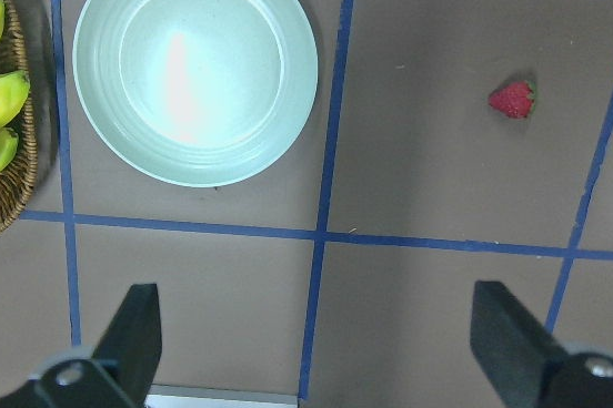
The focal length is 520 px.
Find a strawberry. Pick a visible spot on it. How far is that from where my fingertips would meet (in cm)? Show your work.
Where the fingertips would meet: at (314, 293), depth ~ 15.9 cm
Strawberry: at (514, 99), depth ~ 41.7 cm
Ahead = object depth - fingertip depth = 41.7 - 15.9 = 25.8 cm
Right of the fingertips ~ 17.9 cm
Down from the fingertips ~ -9.3 cm
Distance = sqrt(ahead**2 + right**2 + down**2) = sqrt(25.8**2 + 17.9**2 + (-9.3)**2) = 32.7 cm
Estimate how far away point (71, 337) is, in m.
0.533
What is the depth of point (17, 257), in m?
0.503
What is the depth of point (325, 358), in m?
0.536
